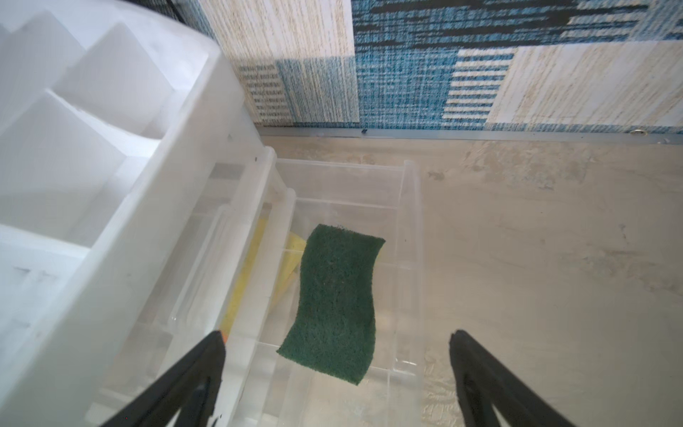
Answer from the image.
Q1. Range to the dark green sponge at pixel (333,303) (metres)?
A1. Looks like 0.200 metres.

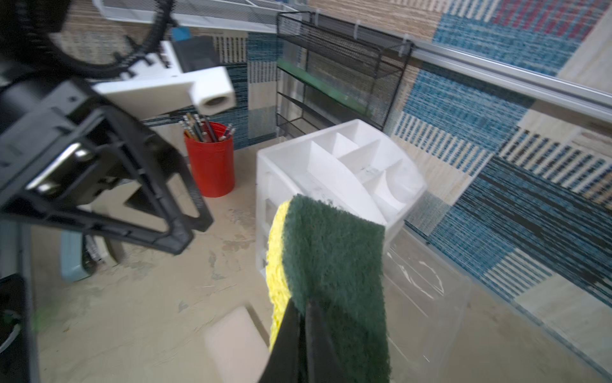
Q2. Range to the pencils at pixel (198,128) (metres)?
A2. Looks like 0.516 metres.

